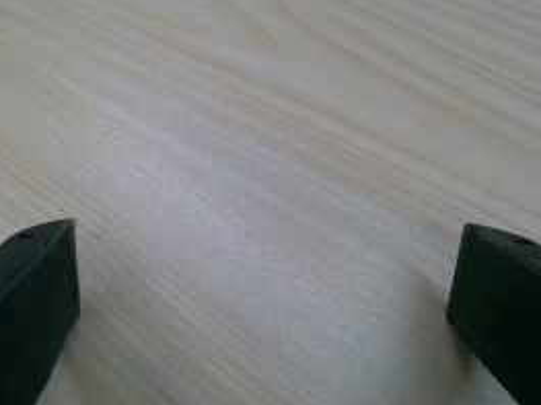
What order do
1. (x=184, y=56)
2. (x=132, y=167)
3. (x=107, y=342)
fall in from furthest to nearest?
1. (x=184, y=56)
2. (x=132, y=167)
3. (x=107, y=342)

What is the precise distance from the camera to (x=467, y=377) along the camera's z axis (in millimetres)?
100

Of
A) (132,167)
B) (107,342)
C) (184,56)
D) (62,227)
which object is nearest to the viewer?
(62,227)

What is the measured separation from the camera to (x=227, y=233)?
111mm

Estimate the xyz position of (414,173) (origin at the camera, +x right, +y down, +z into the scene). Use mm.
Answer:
(38, -8, 125)

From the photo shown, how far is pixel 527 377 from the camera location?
7.4 cm

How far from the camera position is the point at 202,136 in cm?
12.5

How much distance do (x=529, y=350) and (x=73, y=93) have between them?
12.6 cm

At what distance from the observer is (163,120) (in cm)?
12.6

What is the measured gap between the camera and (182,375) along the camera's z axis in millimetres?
93

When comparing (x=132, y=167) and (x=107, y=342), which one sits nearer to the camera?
(x=107, y=342)

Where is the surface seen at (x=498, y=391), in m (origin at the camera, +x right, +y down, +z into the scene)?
(0.048, 0.040, 0.099)

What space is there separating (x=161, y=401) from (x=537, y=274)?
7.2cm

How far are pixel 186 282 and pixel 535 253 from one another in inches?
2.70

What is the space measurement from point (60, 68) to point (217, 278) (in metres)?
0.084

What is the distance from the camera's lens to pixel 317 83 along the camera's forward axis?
0.454 feet

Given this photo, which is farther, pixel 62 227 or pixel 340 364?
pixel 340 364

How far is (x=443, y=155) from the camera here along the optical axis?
129 mm

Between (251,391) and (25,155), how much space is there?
0.085 meters

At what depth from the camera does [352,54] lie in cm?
14.6

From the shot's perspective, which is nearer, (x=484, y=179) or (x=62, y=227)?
(x=62, y=227)

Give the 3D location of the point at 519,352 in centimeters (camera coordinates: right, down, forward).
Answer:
(3.9, 2.4, 7.5)

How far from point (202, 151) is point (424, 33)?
86 millimetres
